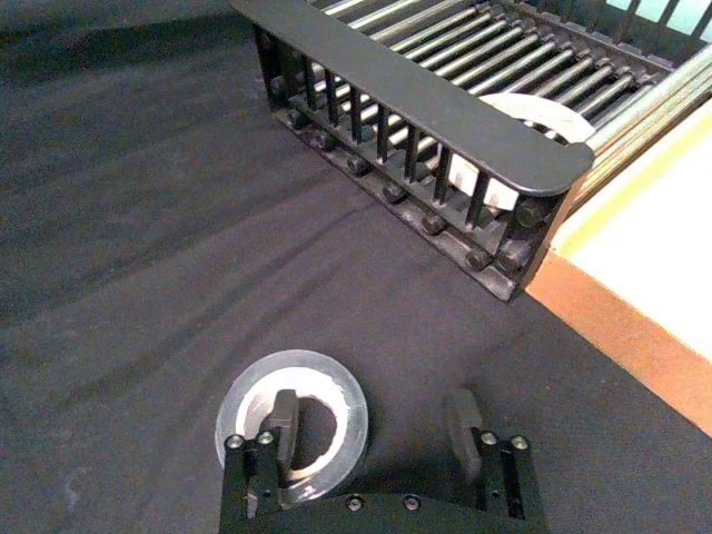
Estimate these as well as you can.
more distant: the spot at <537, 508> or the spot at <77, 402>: the spot at <77, 402>
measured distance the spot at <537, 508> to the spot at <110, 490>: 167 mm
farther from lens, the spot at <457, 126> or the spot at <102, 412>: the spot at <102, 412>
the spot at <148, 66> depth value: 373 mm
